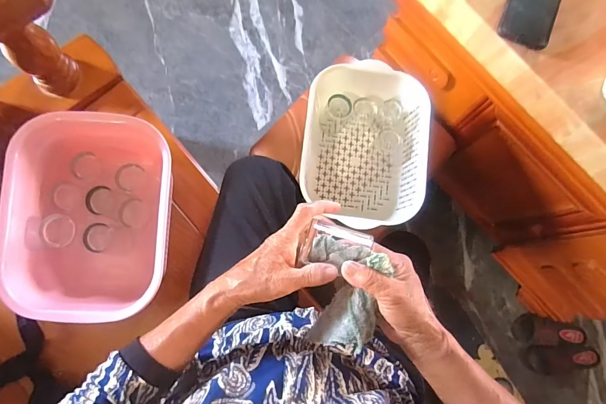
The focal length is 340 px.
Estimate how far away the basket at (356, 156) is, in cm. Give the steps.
Opposite edges: (364, 60), (364, 230)
Physical span ~ 31.9 cm
Span in pixels = 230 - 60 = 170 px
Distance = focal length * physical span / span in pixels = 340 * 31.9 / 170 = 63.8 cm
